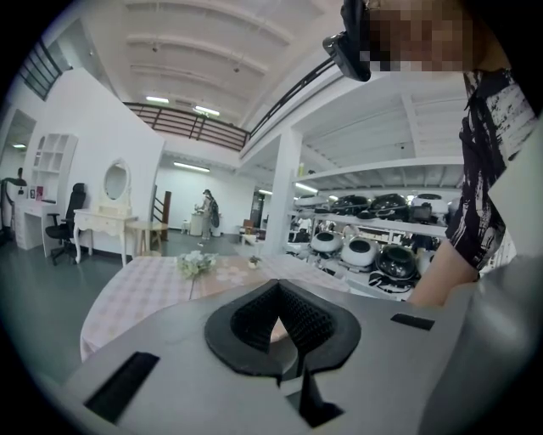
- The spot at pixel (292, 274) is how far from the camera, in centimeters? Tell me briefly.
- In camera coordinates, the spot at pixel (292, 274) has a depth of 75.5 centimeters.
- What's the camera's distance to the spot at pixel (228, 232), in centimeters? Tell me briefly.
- The spot at pixel (228, 232) is at a depth of 486.4 centimeters.
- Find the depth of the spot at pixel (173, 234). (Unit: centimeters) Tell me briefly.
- Looking through the camera, the spot at pixel (173, 234) is about 342.3 centimeters away.
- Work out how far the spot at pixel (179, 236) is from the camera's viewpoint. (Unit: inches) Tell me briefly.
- The spot at pixel (179, 236) has a depth from the camera of 134.1 inches.
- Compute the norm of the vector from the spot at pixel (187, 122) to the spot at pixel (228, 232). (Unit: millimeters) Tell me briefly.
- Between the spot at pixel (187, 122) and the spot at pixel (228, 232), the distance is 3980 millimeters.
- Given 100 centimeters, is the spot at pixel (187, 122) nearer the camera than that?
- nope
